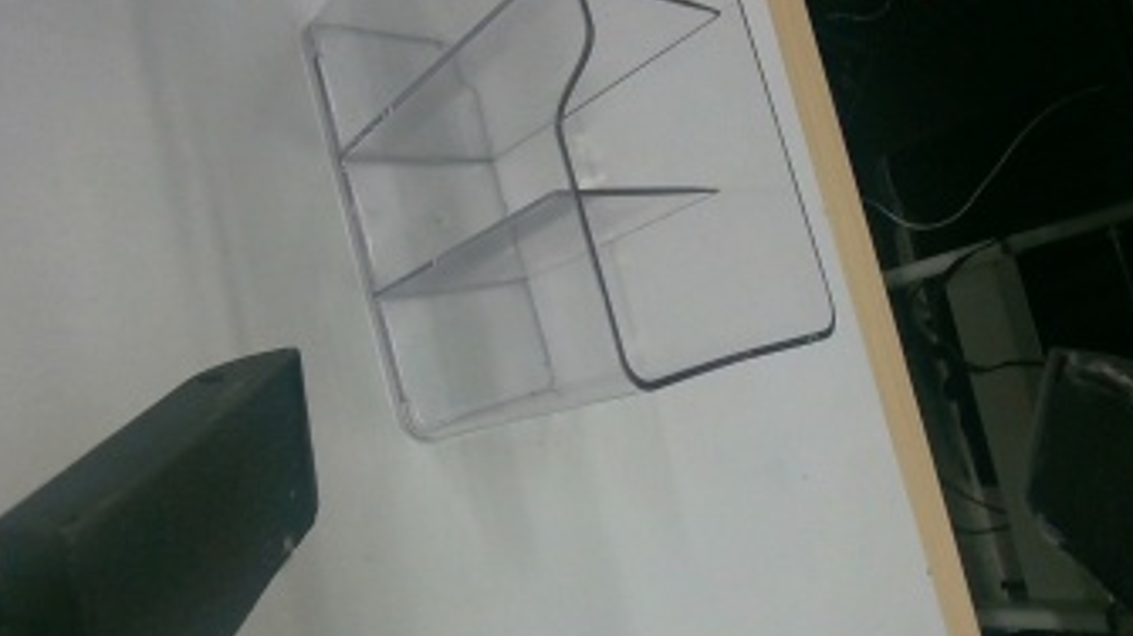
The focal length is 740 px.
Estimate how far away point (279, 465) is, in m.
0.082
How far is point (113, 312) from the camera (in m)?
0.161
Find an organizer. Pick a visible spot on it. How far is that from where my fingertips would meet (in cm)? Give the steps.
Where the fingertips would meet: at (655, 370), depth: about 11.2 cm
Organizer: at (580, 235), depth: about 14.4 cm
Ahead = object depth - fingertip depth = 14.4 - 11.2 = 3.2 cm
Right of the fingertips: about -1.2 cm
Down from the fingertips: about -2.4 cm
Straight-line distance = sqrt(ahead^2 + right^2 + down^2) = sqrt(3.2^2 + (-1.2)^2 + (-2.4)^2) = 4.2 cm
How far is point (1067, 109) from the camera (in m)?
1.397
